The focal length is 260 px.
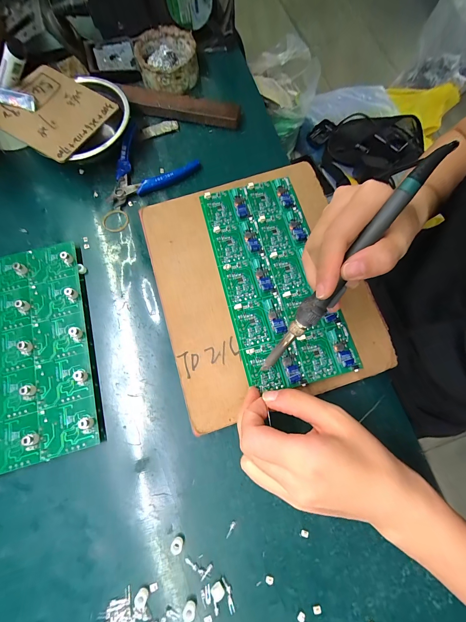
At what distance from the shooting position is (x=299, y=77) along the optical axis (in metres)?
0.765

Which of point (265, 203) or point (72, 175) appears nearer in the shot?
point (265, 203)

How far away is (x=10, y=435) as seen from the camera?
251mm

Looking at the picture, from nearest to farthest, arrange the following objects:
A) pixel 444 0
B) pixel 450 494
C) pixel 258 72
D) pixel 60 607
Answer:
pixel 60 607, pixel 258 72, pixel 450 494, pixel 444 0

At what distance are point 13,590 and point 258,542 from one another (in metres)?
0.212

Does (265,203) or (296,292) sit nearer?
(296,292)

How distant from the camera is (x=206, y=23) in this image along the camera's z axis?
37.7 cm

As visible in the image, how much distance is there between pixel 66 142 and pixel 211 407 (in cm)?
35.0

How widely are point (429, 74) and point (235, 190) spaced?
5.910 ft

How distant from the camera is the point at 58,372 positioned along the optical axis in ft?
0.881

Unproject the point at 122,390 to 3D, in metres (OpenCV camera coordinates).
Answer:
(-0.114, 0.081, 0.272)

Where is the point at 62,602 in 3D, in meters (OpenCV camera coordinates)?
(-0.144, 0.246, 0.223)

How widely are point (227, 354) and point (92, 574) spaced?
22.1cm

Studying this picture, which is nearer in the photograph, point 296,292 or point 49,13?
point 296,292

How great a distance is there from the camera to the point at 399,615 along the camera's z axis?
22.0cm

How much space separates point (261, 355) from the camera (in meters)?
0.250

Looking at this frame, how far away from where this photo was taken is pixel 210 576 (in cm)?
22.7

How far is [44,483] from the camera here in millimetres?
248

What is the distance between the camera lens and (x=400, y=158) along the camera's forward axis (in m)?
0.751

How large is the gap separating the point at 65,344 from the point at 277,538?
0.905 ft

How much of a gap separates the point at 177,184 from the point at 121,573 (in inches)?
16.07

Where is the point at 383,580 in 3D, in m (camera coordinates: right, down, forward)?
(0.129, 0.231, 0.227)

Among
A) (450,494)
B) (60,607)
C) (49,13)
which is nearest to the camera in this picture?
(60,607)
